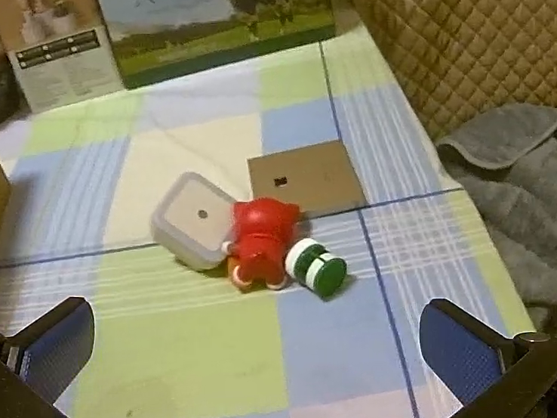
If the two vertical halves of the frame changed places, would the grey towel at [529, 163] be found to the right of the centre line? No.
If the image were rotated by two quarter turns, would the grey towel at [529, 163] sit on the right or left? Left.
